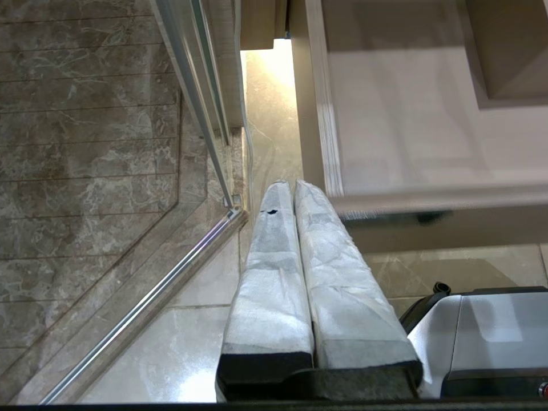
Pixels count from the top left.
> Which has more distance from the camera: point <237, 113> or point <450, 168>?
Point <237, 113> lies farther out.
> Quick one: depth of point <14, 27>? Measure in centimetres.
I'd say 63.5 cm.
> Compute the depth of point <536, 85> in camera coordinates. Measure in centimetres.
Looks like 40.1 cm.
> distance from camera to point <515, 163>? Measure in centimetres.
It's about 42.2 cm away.
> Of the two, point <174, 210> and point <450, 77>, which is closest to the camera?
Point <450, 77>, I think.
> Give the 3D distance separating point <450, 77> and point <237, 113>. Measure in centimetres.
Estimated: 27.9 cm.
